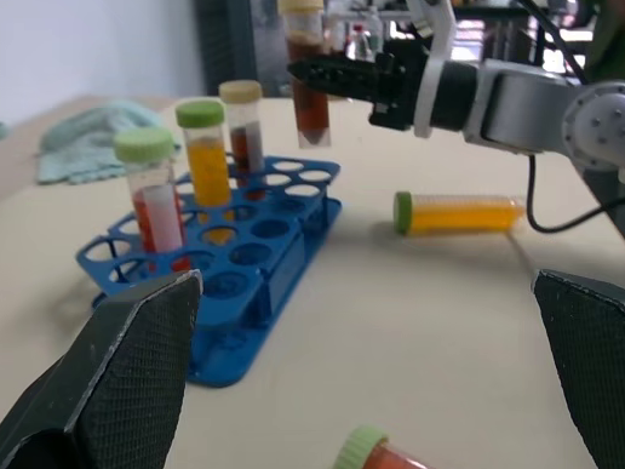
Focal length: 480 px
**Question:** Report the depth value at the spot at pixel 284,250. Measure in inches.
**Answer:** 12.2

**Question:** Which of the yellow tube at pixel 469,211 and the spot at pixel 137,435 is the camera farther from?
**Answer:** yellow tube at pixel 469,211

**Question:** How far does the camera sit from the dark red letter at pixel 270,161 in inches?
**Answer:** Can't see any dark red letter

